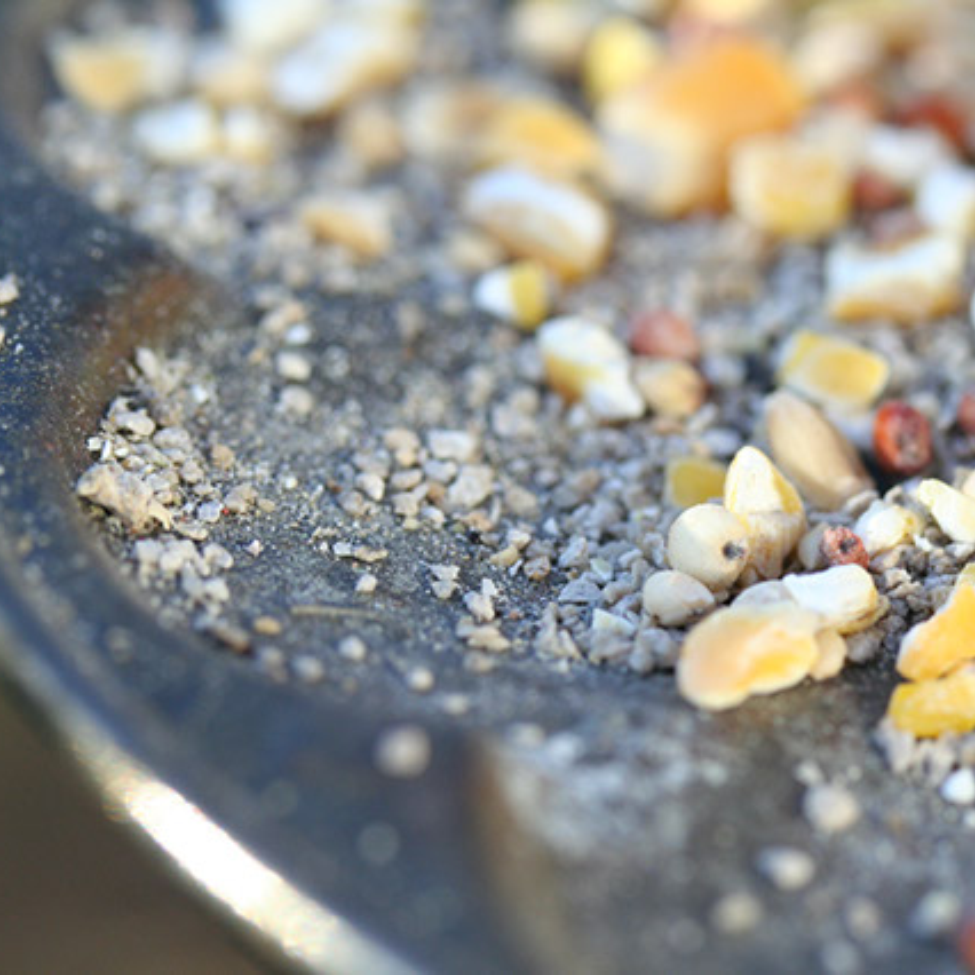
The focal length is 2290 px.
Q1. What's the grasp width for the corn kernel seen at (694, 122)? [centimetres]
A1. 0.7 centimetres

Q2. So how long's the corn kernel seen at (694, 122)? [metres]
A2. 0.011 metres

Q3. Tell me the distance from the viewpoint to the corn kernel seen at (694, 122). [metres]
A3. 0.118 metres

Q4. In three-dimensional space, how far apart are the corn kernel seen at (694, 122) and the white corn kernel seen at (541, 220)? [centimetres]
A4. 1.0 centimetres

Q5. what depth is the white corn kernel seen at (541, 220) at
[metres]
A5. 0.114 metres

